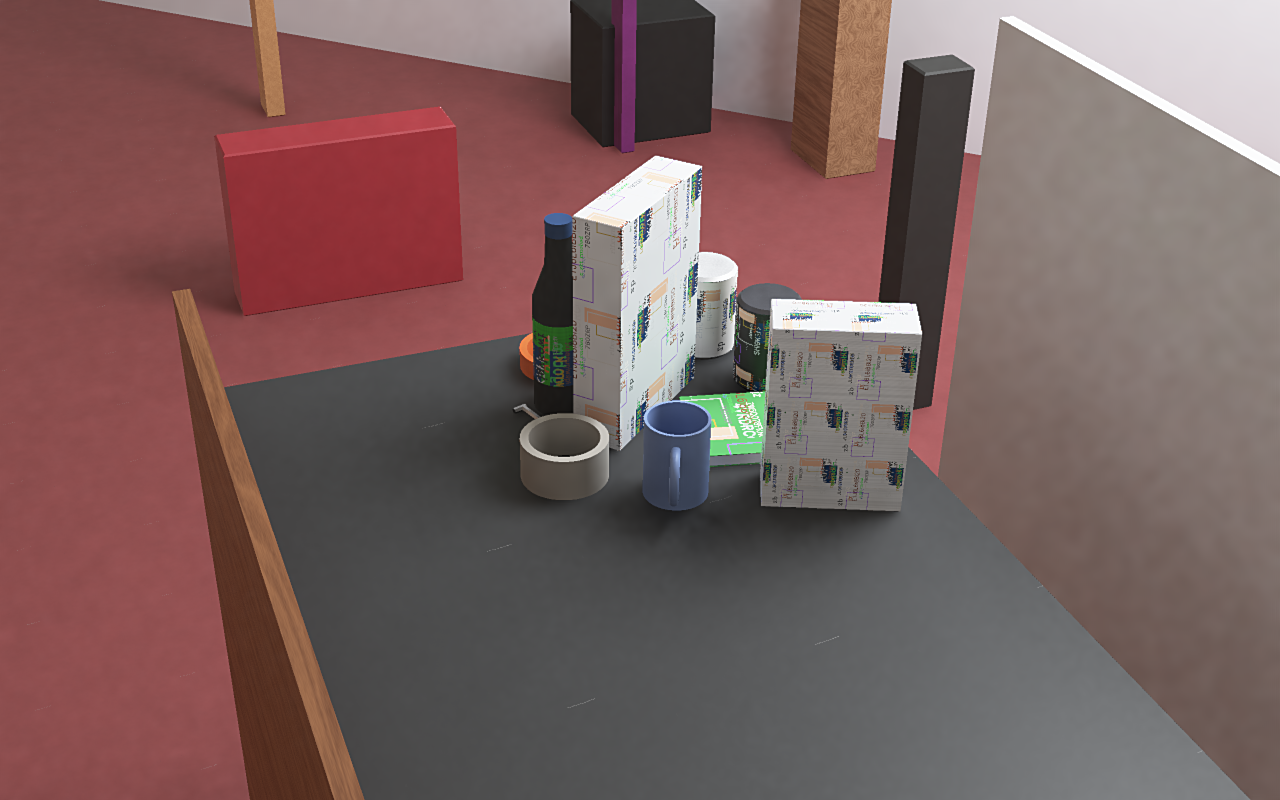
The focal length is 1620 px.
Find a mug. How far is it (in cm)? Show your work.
Location: (676, 455)
Endpoints: (643, 454), (709, 456)
Size in the image = sqrt((709 - 643)^2 + (456 - 454)^2) = 66 px
True size: about 6.7 cm
Depth = focal length * true size / size in the image = 1620 * 6.7 / 66 = 164.5 cm
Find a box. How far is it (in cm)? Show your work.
Location: (636, 295)
Endpoints: (627, 442), (638, 168)
Size in the image = sqrt((638 - 627)^2 + (442 - 168)^2) = 274 px
True size: about 29.8 cm
Depth = focal length * true size / size in the image = 1620 * 29.8 / 274 = 176.2 cm
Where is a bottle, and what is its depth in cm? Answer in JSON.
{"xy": [554, 320], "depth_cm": 175.8}
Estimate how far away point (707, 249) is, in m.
3.928
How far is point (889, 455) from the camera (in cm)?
164.1
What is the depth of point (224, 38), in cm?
516.5
